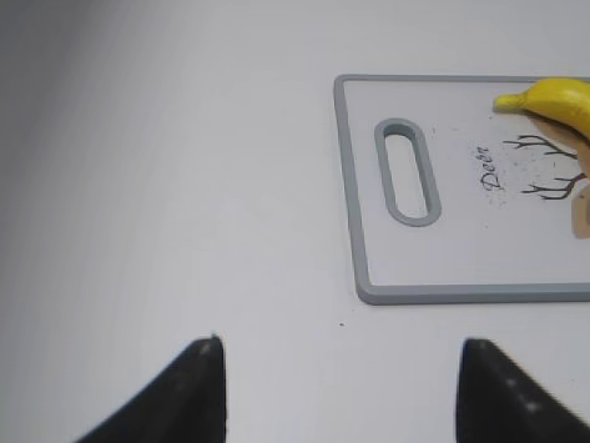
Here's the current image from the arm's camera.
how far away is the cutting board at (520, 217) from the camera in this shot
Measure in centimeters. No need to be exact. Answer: 44 cm
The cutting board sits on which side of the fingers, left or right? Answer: Right
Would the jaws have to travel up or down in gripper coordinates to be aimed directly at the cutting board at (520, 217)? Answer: Down
